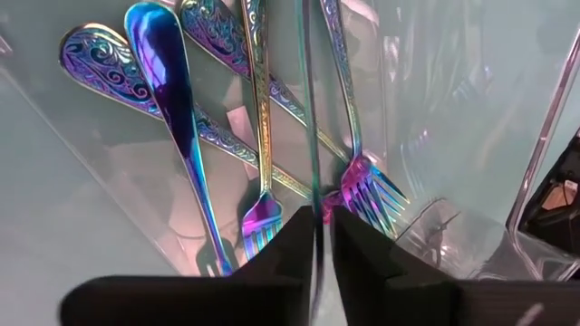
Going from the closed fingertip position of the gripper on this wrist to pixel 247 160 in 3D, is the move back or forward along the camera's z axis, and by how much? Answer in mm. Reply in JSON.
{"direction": "forward", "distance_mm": 26}

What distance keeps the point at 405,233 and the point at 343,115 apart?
0.165m

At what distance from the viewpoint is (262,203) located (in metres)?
0.151

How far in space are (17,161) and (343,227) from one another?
4.28 inches

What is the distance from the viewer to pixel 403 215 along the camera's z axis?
26.2 cm

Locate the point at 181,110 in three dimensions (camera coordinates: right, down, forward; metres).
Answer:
(-0.040, -0.021, 0.107)

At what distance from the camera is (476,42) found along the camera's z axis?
0.668ft

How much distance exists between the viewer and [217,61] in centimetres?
10.6

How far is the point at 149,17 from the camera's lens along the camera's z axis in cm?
8.9

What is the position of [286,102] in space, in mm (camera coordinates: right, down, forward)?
(-3, -29, 134)

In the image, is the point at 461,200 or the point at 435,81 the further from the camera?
the point at 461,200

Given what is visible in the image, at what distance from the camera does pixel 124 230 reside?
128 millimetres

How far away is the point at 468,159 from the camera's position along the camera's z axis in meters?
0.286

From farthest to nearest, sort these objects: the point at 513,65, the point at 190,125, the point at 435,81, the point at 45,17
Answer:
1. the point at 513,65
2. the point at 435,81
3. the point at 190,125
4. the point at 45,17

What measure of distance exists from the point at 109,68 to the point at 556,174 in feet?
1.664

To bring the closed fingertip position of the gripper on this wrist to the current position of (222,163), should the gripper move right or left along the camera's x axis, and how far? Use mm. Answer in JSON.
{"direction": "left", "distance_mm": 41}

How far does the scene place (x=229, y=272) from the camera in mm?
165

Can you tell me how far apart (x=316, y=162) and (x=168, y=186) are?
79 millimetres

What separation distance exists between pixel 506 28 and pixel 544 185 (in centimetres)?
28.9

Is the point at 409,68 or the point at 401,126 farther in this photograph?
the point at 401,126

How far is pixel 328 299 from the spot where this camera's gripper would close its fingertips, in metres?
0.178

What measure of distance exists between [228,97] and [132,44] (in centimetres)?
3.7

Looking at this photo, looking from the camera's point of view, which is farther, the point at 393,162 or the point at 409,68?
the point at 393,162

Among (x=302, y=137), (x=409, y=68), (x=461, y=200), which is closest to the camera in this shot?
(x=302, y=137)

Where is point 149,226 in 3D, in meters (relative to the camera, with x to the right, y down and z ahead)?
(-0.065, 0.027, 0.132)

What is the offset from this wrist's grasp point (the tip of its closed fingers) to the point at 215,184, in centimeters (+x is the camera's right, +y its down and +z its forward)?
(-4.5, -1.1, 2.4)

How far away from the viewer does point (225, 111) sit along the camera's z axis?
11.8cm
